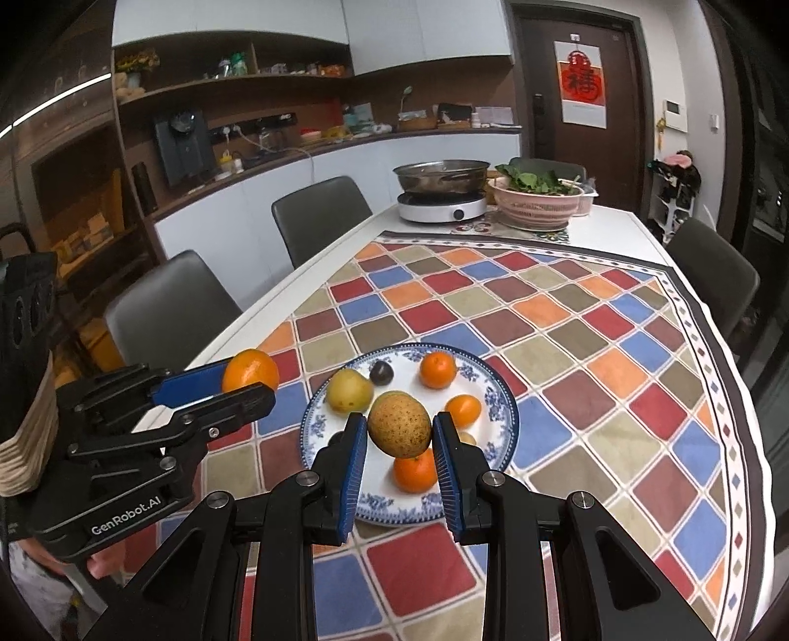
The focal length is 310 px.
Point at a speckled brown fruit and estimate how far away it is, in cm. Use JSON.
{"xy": [398, 421], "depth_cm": 11.0}
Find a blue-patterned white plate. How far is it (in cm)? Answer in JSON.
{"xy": [384, 504], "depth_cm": 22.5}
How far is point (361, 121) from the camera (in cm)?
185.0
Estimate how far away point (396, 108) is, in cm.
170.9
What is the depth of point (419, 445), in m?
0.112
